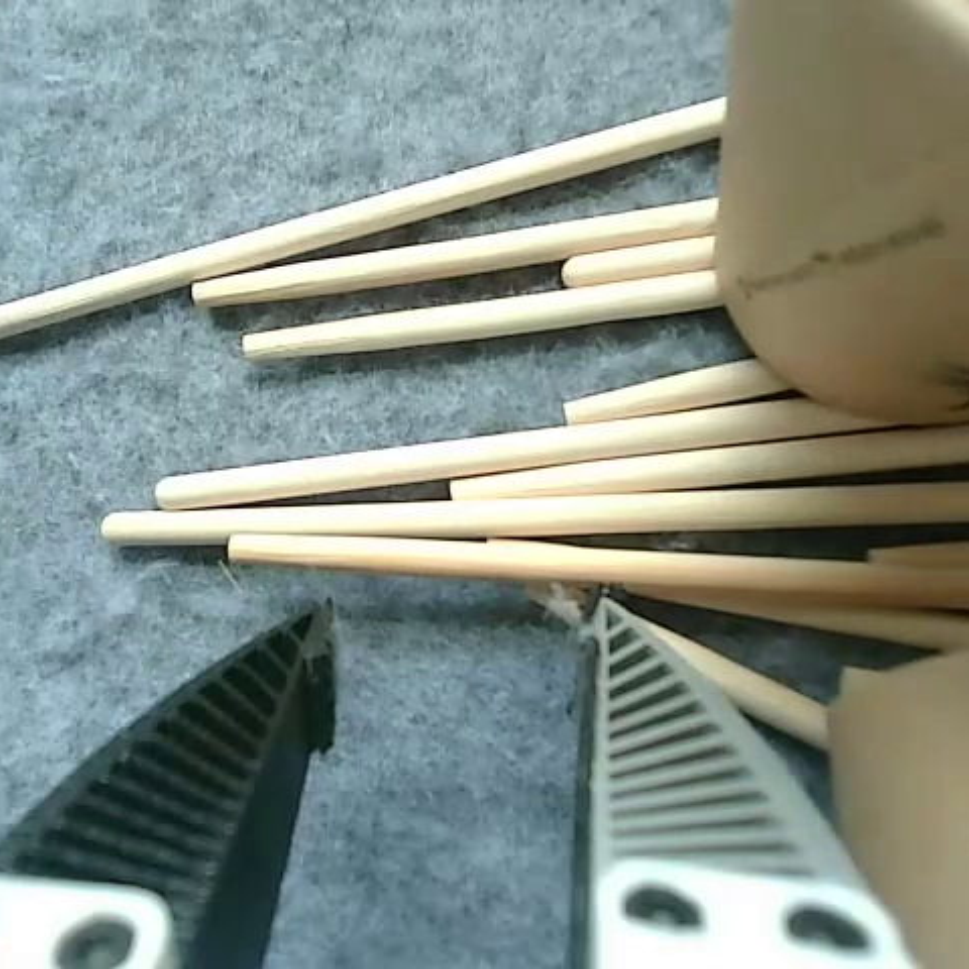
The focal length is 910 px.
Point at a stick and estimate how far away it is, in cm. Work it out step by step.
Location: (778, 418)
Endpoints: (156, 493), (839, 413)
Apparent size = sqrt((839 - 156)**2 + (493 - 413)**2) = 688 px
Real size ~ 10.4 cm
Depth = focal length * real size / apparent size = 910 * 10.4 / 688 = 13.8 cm
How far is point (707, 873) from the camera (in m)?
0.068
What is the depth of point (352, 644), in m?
0.143
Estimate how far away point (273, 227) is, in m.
0.152
